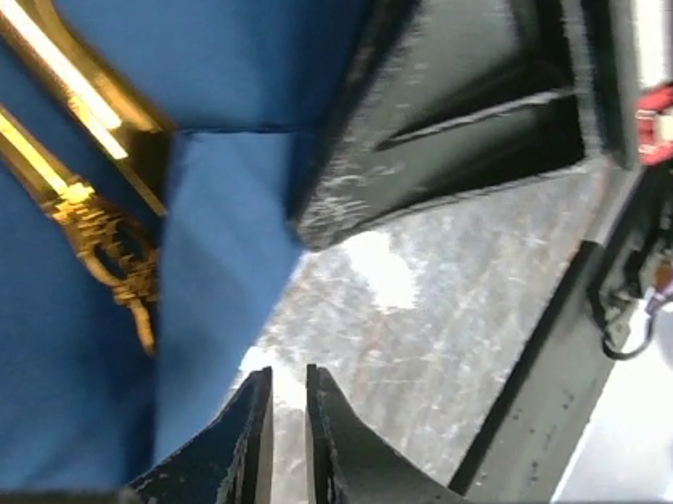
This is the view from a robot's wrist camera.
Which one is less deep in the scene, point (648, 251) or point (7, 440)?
point (7, 440)

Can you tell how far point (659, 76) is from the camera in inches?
5.6

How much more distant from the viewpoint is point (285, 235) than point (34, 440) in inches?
1.7

